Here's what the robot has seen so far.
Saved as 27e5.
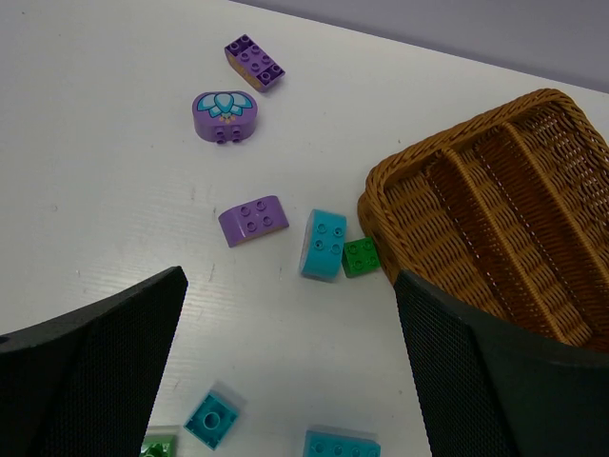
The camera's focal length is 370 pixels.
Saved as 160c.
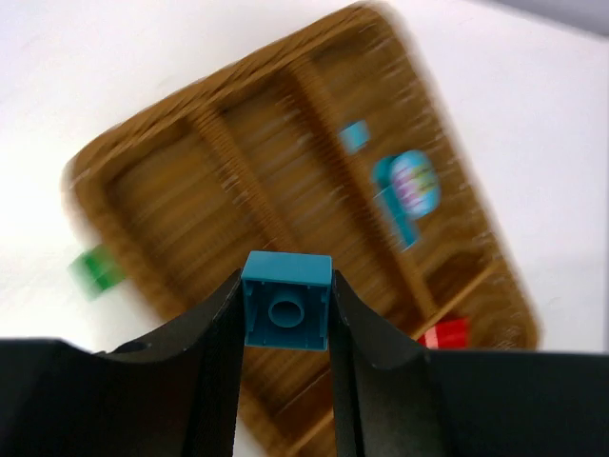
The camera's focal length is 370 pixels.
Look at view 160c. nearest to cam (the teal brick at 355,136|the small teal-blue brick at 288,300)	small teal-blue brick
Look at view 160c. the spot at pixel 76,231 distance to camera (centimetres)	28.2
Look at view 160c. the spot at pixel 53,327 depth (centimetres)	27.6
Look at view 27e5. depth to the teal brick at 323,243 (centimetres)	33.3
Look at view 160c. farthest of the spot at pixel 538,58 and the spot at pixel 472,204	spot at pixel 538,58
